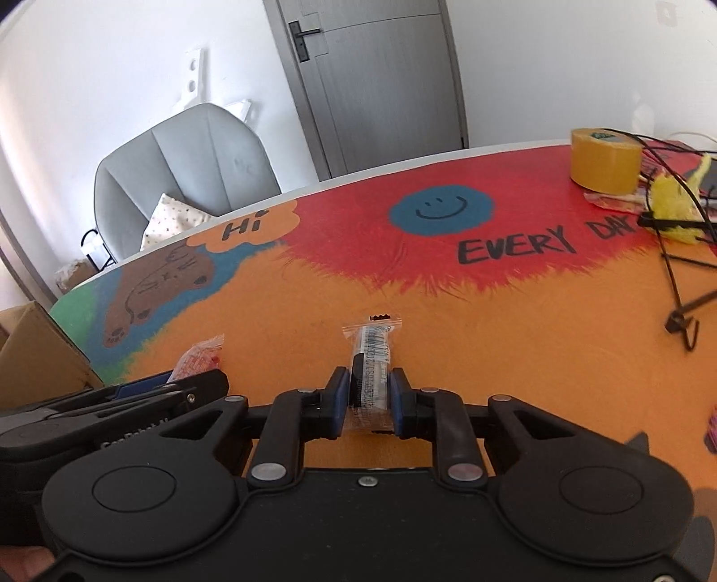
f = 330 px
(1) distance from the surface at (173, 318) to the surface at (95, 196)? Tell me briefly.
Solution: I get 65 cm.
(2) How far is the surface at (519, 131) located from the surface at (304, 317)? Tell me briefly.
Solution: approx 128 cm
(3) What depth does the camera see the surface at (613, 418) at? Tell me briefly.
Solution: Looks like 12 cm.
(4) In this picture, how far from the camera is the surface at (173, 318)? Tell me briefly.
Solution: Somewhere near 27 cm.
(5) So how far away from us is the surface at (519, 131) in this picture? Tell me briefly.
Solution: It's about 111 cm away.
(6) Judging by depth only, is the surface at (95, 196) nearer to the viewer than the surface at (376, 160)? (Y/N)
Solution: Y
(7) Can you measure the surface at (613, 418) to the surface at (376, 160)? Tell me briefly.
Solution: My estimate is 186 cm.
